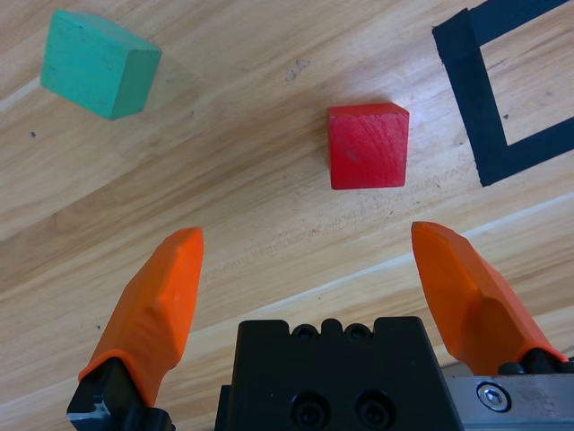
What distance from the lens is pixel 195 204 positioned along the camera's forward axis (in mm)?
252

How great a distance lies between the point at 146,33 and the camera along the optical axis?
8.22 inches

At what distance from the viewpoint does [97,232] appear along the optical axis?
0.269m

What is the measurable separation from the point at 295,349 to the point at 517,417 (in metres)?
0.042

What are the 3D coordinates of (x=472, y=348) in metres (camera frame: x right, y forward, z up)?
(0.055, 0.103, -0.038)

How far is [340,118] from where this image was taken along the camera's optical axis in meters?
0.181

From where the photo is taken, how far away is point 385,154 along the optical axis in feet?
0.608

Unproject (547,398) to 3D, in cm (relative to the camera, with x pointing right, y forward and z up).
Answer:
(4.8, 6.5, -3.3)

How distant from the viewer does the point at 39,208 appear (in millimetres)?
265

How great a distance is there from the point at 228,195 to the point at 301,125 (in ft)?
0.230

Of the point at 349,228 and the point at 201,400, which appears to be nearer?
the point at 349,228

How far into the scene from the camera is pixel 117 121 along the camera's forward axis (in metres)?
0.232

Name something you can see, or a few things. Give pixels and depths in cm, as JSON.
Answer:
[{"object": "red cube", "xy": [367, 145], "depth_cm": 18.4}, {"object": "green cube", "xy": [96, 63], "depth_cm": 17.9}]

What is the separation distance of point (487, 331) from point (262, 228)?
176mm

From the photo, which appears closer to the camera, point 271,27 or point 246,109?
point 271,27

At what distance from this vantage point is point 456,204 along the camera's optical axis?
0.235 metres

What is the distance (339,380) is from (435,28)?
203mm

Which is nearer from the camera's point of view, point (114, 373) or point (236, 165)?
point (114, 373)
